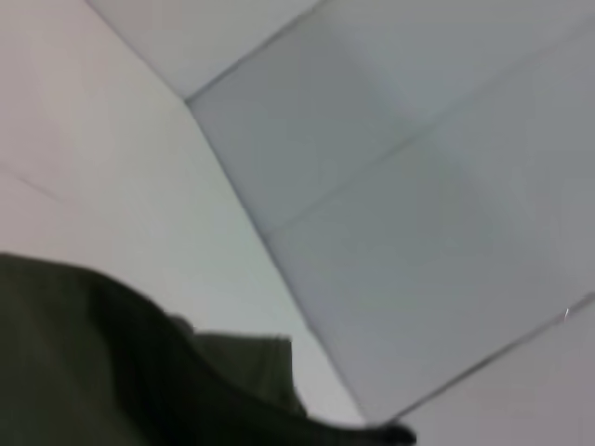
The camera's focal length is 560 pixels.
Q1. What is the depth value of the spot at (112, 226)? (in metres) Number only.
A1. 0.481

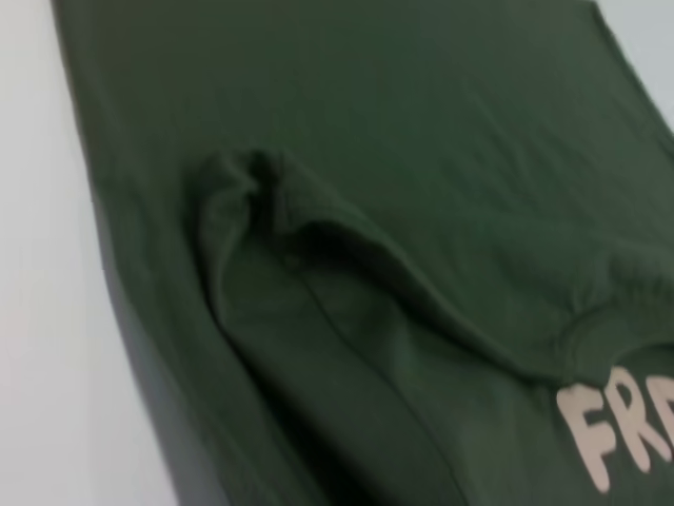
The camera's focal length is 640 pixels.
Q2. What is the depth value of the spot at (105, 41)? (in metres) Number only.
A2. 0.242

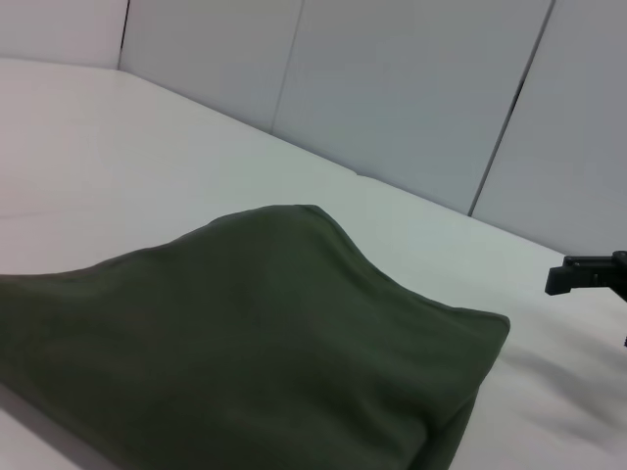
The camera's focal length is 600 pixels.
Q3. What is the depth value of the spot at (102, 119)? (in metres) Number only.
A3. 0.791

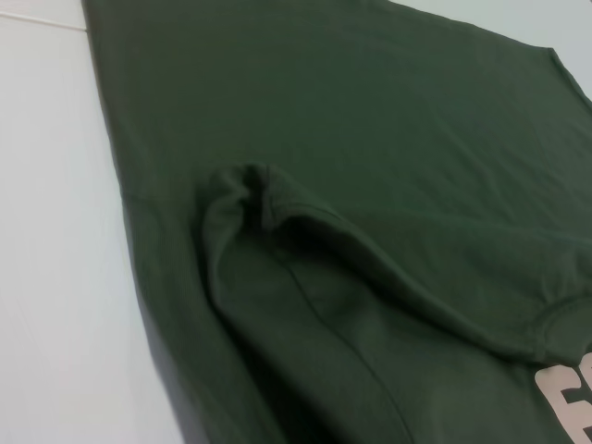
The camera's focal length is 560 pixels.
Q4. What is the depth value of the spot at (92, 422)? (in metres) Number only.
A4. 0.178

